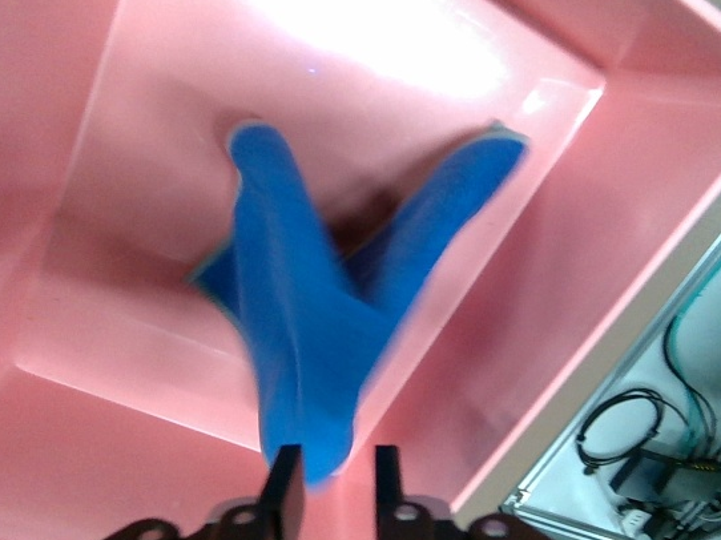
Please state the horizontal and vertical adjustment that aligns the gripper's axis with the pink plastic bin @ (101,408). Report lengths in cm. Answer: 15.1 centimeters to the left / 3.2 centimeters down
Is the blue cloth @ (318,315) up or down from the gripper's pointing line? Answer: up
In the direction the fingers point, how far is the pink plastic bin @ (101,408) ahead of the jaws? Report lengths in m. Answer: about 0.142 meters
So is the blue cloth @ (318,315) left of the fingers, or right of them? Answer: left
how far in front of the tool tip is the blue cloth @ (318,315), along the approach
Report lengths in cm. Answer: about 5.2 centimeters
